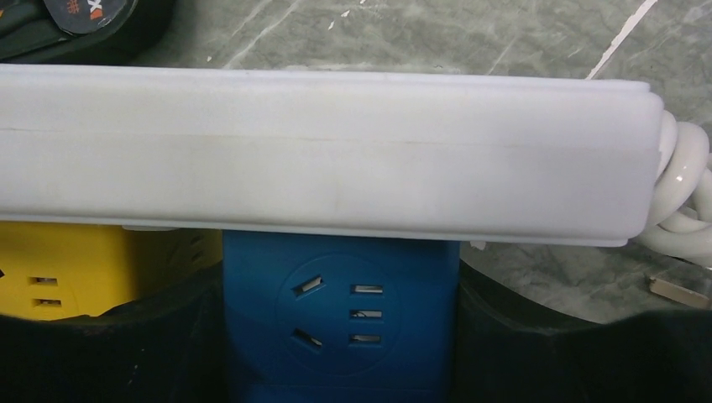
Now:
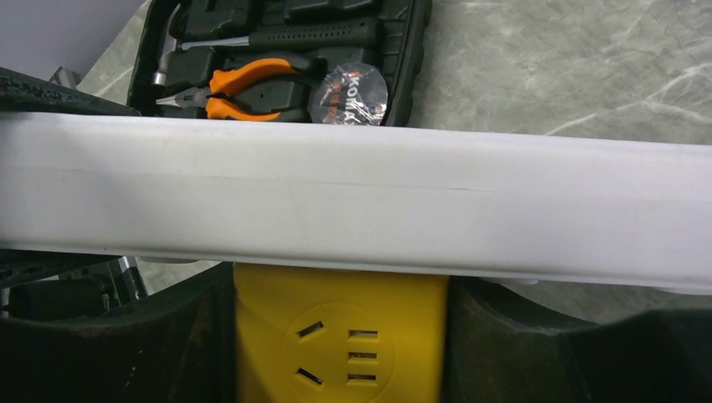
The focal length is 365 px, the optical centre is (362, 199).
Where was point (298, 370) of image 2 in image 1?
moved
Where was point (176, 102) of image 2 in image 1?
out of view
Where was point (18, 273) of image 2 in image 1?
moved
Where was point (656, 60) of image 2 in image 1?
out of view
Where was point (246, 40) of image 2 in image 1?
out of view
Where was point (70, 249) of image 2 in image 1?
moved
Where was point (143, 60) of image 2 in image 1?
out of view
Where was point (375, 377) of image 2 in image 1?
moved
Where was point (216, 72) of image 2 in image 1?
out of view
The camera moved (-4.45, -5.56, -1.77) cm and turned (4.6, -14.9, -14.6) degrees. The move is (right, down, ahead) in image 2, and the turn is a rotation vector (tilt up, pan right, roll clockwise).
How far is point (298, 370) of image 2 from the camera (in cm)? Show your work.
In image 1: it moved, so can't triangulate
Estimated depth ≈ 9.1 cm
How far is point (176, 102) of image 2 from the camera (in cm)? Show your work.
In image 1: out of view, so can't triangulate
Estimated depth ≈ 30.0 cm
